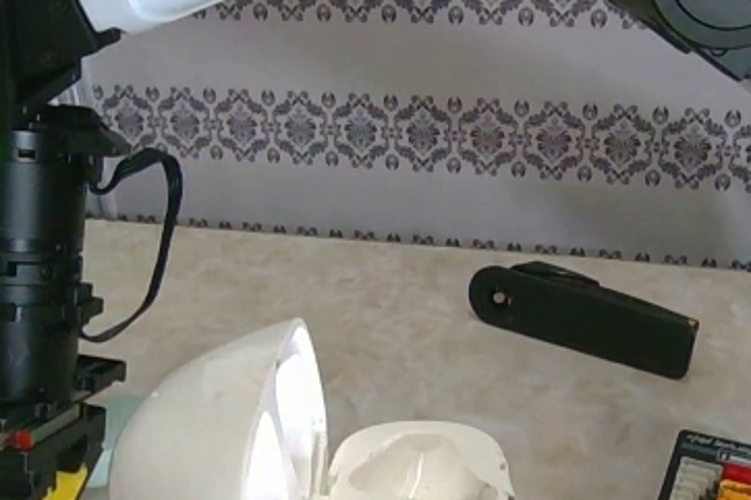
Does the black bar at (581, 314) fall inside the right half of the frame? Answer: Yes.
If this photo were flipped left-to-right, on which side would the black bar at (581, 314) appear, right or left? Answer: Left.
